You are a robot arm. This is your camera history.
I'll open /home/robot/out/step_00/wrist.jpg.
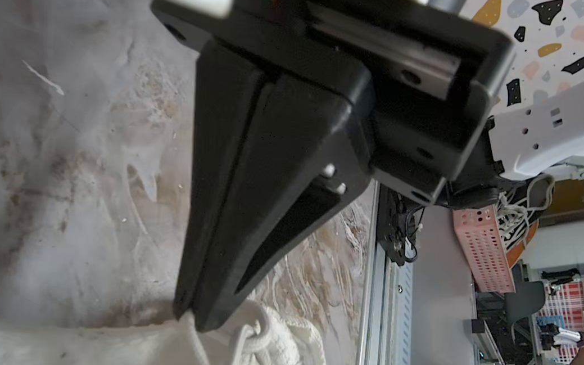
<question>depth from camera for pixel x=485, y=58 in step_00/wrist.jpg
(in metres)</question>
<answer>0.085 m</answer>
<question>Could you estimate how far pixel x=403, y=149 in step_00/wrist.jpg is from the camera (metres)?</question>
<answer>0.119 m</answer>
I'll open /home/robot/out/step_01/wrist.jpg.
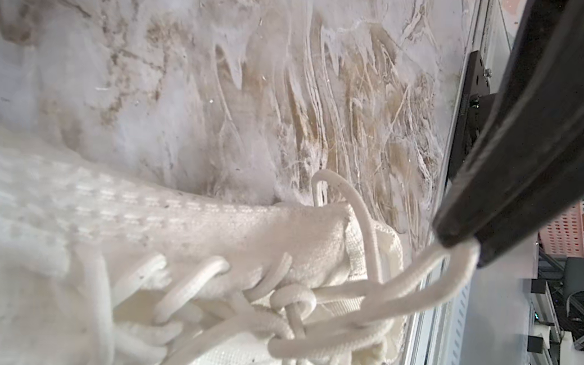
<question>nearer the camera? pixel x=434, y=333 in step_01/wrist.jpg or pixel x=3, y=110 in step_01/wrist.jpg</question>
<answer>pixel x=3, y=110 in step_01/wrist.jpg</answer>
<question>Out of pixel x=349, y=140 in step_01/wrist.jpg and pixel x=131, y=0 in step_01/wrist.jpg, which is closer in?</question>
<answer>pixel x=131, y=0 in step_01/wrist.jpg</answer>
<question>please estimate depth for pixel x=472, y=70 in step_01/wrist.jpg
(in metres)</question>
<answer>0.490 m</answer>
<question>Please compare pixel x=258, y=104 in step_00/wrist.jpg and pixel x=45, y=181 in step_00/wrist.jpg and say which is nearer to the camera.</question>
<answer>pixel x=258, y=104 in step_00/wrist.jpg</answer>
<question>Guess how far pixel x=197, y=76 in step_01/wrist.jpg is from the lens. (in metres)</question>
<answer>0.175 m</answer>
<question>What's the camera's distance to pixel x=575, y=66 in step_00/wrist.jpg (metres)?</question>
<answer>0.670 m</answer>
